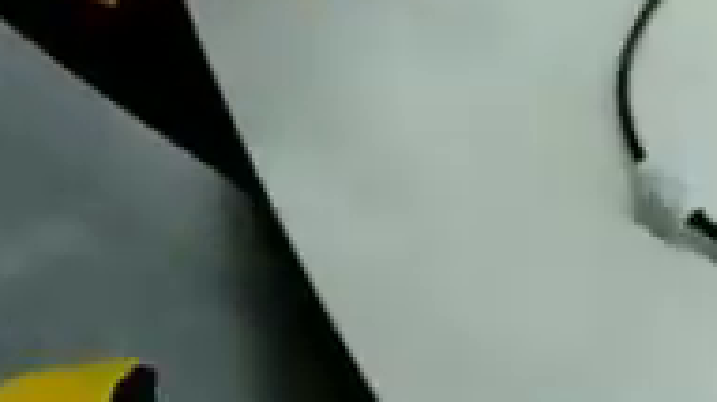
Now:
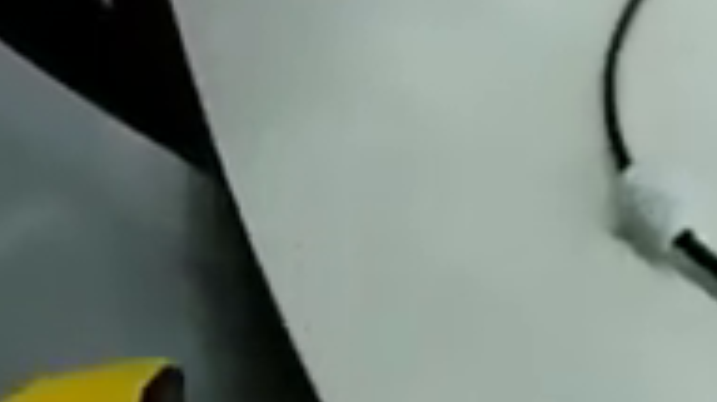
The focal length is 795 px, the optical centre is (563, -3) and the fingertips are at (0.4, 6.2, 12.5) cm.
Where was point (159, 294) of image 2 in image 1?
[204, 296]
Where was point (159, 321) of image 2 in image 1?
[206, 320]
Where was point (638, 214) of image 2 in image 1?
[653, 199]
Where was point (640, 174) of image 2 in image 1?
[653, 165]
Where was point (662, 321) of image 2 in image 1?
[678, 294]
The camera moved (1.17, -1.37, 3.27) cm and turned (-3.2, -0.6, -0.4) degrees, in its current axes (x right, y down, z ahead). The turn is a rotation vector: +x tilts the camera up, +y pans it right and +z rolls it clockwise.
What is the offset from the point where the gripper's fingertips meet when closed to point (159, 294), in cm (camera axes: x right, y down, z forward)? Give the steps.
In image 1: (204, 296)
Lens distortion: too large to triangulate
Depth ≈ 29.0 cm
Right of the camera ≈ -17.2 cm
Down from the camera ≈ 12.6 cm
Offset = (right, down, depth) - fingertips = (-17.2, 12.6, 29.0) - (0.4, 6.2, 12.5) = (-17.6, 6.4, 16.5) cm
Between the fingers? no
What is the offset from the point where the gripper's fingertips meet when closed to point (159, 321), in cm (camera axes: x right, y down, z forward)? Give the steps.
In image 1: (206, 320)
Lens distortion: too large to triangulate
Depth ≈ 27.7 cm
Right of the camera ≈ -16.6 cm
Down from the camera ≈ 13.3 cm
Offset = (right, down, depth) - fingertips = (-16.6, 13.3, 27.7) - (0.4, 6.2, 12.5) = (-17.0, 7.1, 15.2) cm
Between the fingers? no
